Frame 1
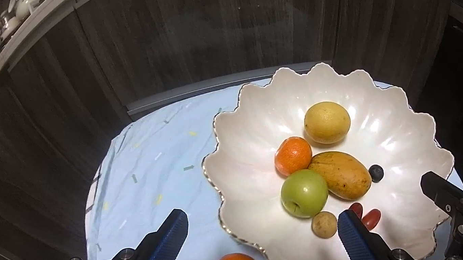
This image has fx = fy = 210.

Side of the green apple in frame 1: right.
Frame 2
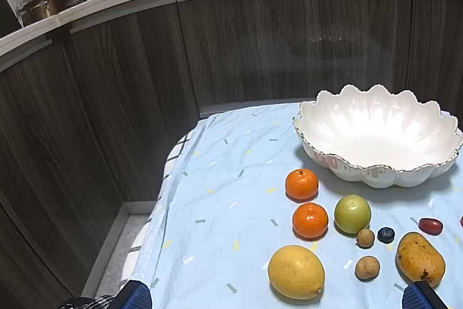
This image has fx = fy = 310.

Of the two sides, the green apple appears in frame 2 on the right.
